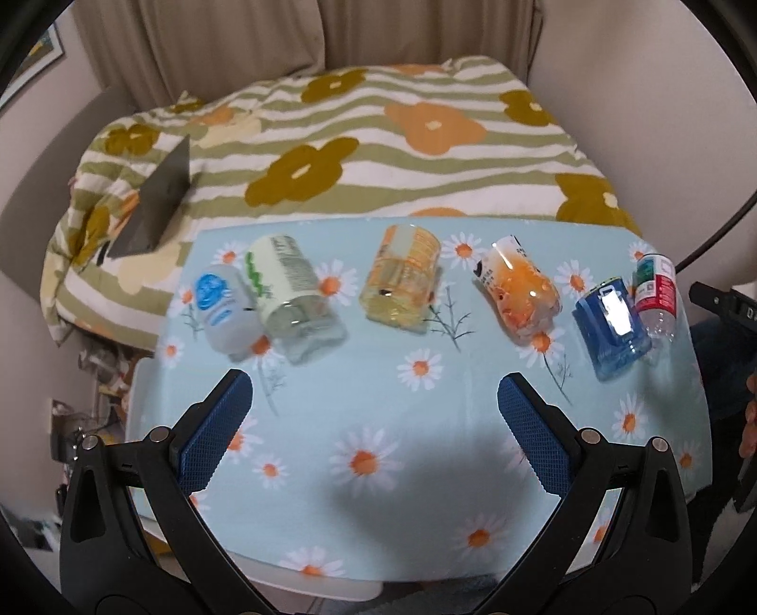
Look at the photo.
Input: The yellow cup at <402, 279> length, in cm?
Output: 9.8 cm
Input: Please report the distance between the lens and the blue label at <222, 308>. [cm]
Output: 23.5 cm
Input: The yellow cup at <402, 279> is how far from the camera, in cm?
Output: 23.8 cm
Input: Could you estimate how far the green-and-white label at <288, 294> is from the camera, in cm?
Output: 23.5 cm
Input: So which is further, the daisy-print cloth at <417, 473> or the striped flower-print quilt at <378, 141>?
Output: the striped flower-print quilt
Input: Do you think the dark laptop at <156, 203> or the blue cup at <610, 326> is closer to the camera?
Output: the blue cup
